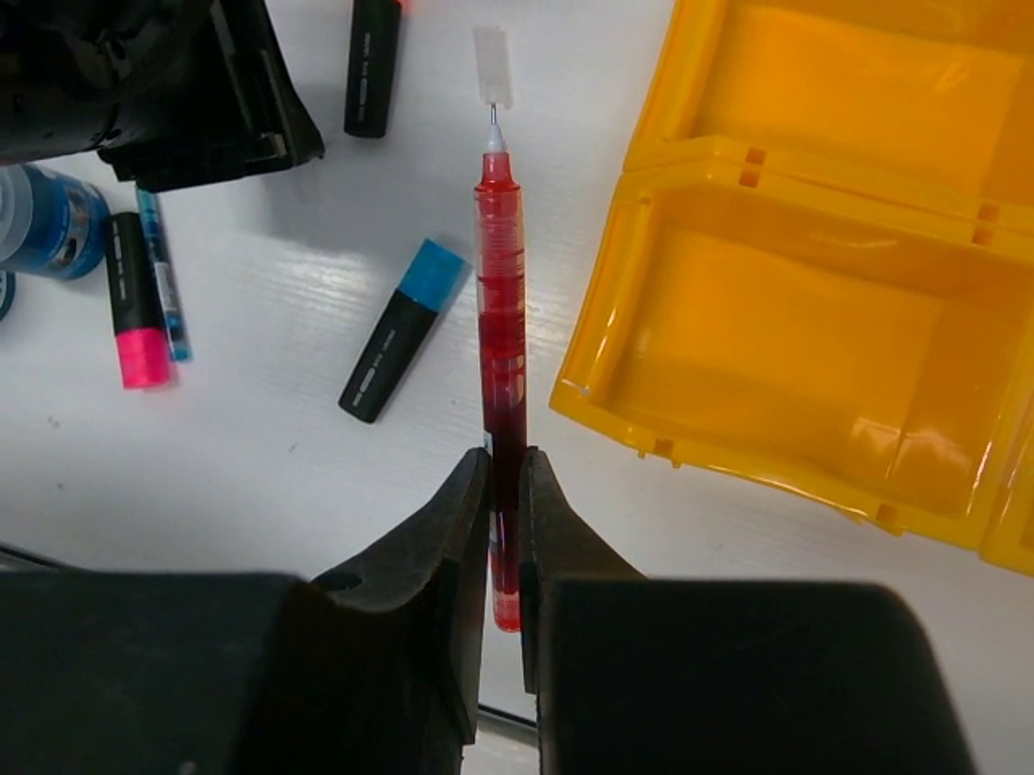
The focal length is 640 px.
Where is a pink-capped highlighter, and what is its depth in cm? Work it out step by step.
Location: (138, 318)
Endpoints: (123, 213), (147, 386)
Size in the image = √((147 − 123)² + (386 − 213)²) = 175 px
Real size ≈ 10.4 cm
Distance = focal length × real size / size in the image = 640 × 10.4 / 175 = 38.0 cm
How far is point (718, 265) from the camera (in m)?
0.323
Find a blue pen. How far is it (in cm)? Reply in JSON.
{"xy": [170, 286], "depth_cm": 37.7}
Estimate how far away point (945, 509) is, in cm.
24.7
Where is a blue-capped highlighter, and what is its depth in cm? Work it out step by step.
Location: (437, 273)
Endpoints: (349, 412), (449, 253)
Size in the image = √((449 − 349)² + (412 − 253)²) = 188 px
Real size ≈ 10.2 cm
Distance = focal length × real size / size in the image = 640 × 10.2 / 188 = 34.7 cm
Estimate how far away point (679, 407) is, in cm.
32.6
